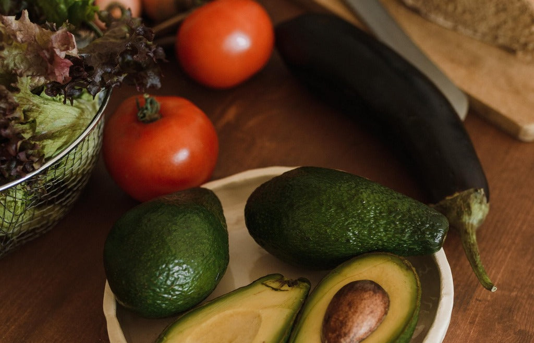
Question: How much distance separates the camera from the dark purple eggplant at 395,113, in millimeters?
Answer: 566 mm

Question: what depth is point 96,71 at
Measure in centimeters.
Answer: 46.9 cm

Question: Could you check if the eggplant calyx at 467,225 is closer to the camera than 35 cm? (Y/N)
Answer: N

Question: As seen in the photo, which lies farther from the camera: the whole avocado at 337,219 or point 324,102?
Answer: Point 324,102

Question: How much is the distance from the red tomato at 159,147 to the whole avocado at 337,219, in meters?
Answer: 0.132 m

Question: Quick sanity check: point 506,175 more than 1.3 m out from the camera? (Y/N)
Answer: N

